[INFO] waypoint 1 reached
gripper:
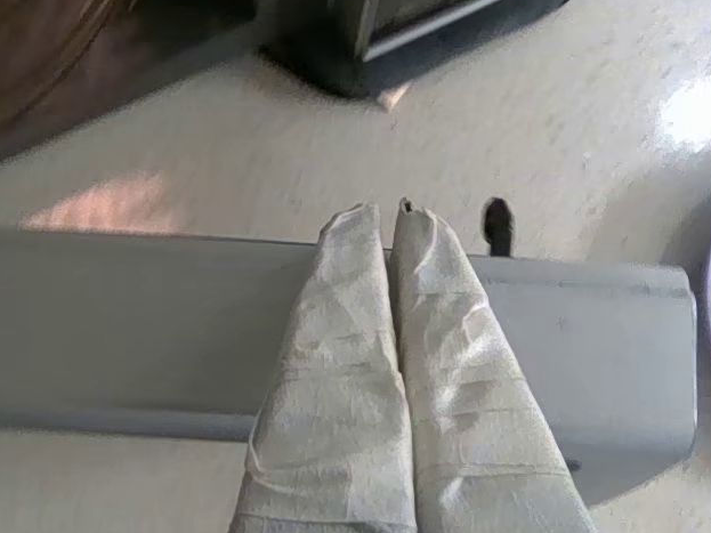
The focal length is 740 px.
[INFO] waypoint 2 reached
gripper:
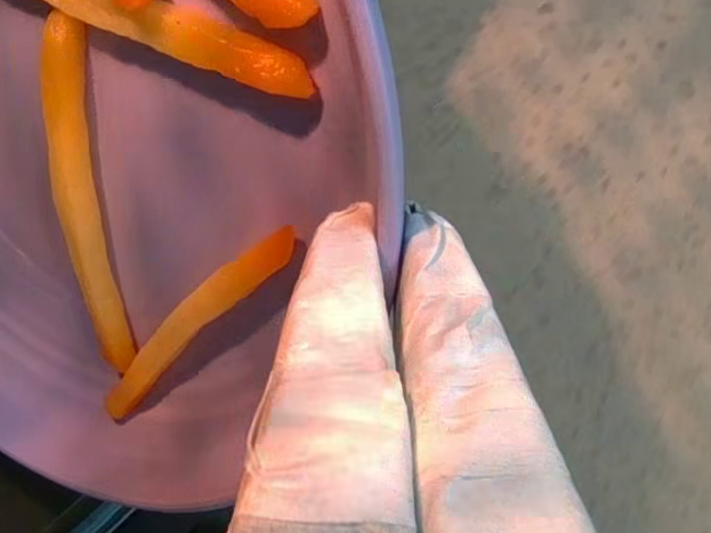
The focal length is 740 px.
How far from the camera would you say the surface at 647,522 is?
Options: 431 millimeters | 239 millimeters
239 millimeters

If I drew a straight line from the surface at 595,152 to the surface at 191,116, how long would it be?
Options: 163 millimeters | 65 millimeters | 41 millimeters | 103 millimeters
103 millimeters

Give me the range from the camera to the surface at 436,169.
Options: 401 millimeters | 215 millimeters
215 millimeters

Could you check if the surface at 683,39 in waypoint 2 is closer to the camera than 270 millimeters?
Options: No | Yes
Yes

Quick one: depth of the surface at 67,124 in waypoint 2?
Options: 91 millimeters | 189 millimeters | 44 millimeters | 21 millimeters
189 millimeters

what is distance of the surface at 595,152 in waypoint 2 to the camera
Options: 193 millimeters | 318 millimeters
193 millimeters

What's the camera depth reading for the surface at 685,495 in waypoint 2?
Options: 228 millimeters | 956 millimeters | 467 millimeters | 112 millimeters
228 millimeters

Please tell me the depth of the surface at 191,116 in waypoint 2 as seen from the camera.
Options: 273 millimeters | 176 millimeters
176 millimeters

